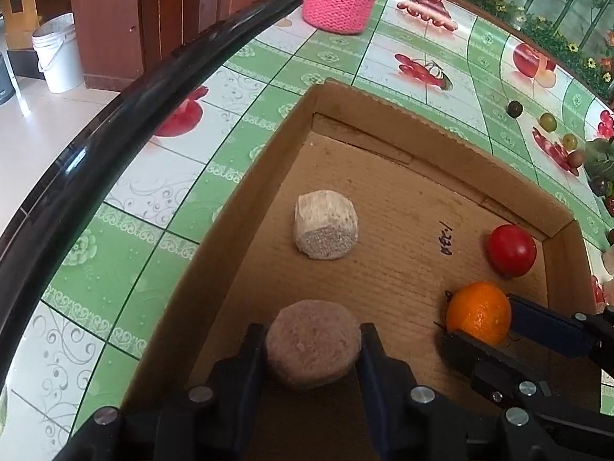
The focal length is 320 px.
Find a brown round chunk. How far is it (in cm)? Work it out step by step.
Pixel: (313, 352)
Endpoints: (266, 351), (361, 335)
Size in the image = √((361 − 266)² + (351 − 335)²) = 96 px
Actual size ≈ 3.1 cm
Distance from the camera = focal length × actual size ÷ size in the image = 320 × 3.1 ÷ 96 = 10.3 cm
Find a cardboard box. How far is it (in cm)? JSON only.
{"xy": [420, 134], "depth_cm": 17.4}
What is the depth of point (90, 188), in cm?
13.8
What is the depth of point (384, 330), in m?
0.139
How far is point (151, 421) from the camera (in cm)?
7.0
